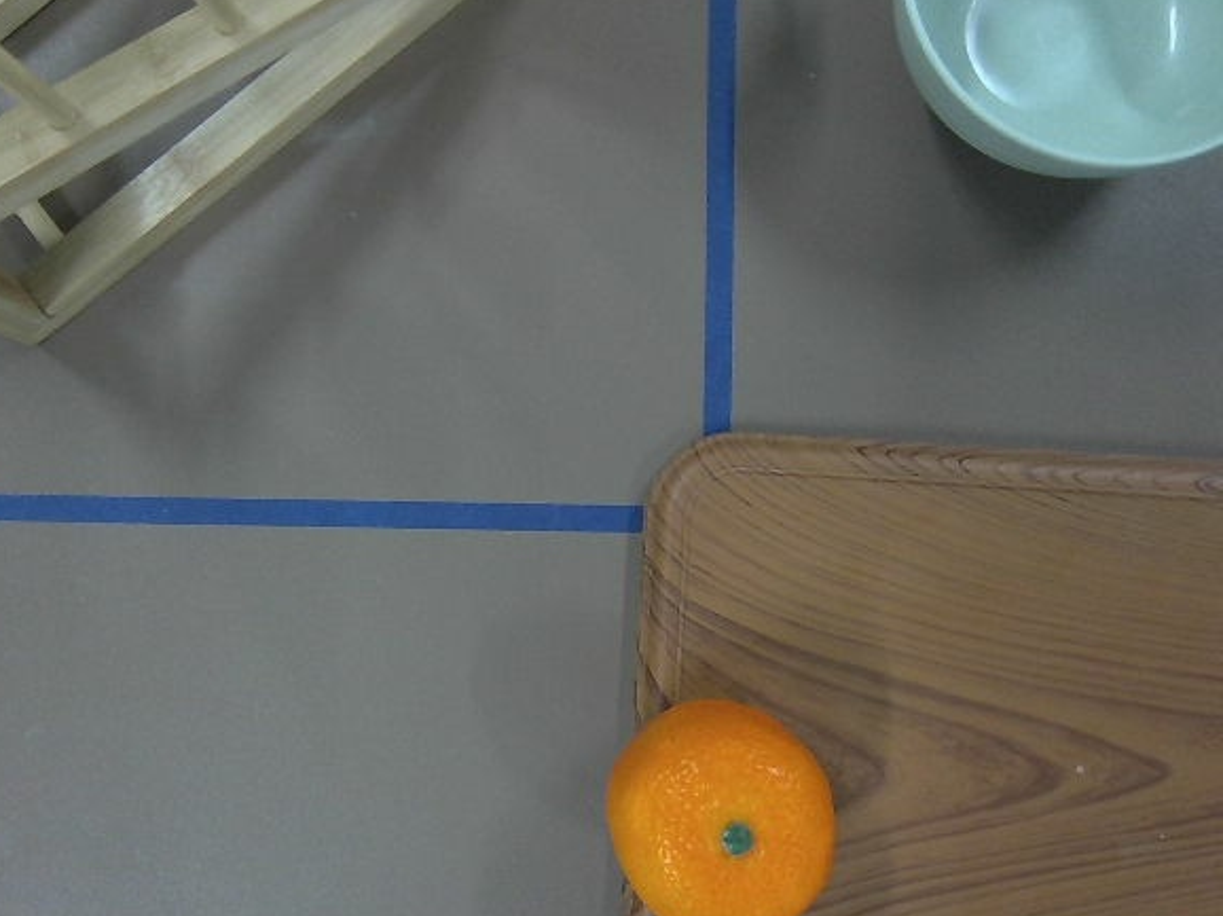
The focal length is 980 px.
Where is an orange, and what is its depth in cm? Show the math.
Pixel: (724, 817)
Edges: (612, 834), (832, 803)
Apparent span = sqrt((832 - 612)^2 + (834 - 803)^2) = 222 px
True span ≈ 6.6 cm
Depth = focal length * true span / apparent span = 980 * 6.6 / 222 = 29.1 cm
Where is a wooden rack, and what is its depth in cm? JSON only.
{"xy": [100, 136], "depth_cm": 28.9}
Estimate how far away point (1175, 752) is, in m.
0.33
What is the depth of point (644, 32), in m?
0.36
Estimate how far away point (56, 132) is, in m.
0.28
